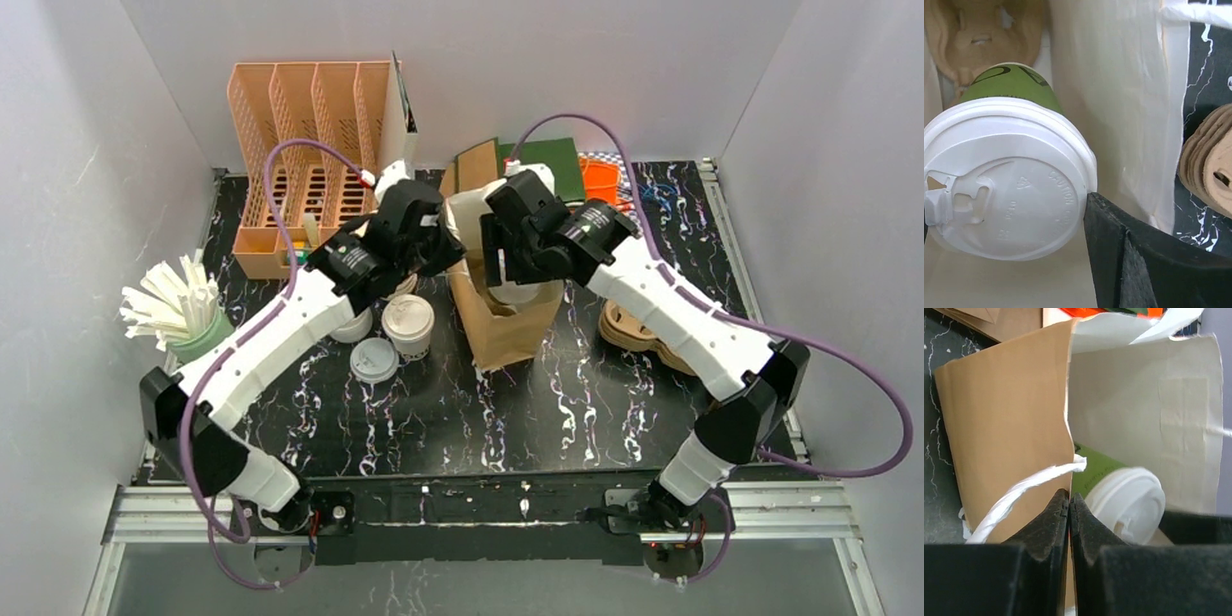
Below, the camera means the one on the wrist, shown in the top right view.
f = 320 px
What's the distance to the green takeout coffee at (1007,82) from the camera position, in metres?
0.163 m.

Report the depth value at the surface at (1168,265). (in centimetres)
7.1 cm.

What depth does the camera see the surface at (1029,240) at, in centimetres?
14.8 cm.

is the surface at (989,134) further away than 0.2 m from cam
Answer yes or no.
No.

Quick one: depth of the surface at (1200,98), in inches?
15.4 in.

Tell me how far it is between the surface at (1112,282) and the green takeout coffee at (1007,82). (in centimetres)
10.8 cm.

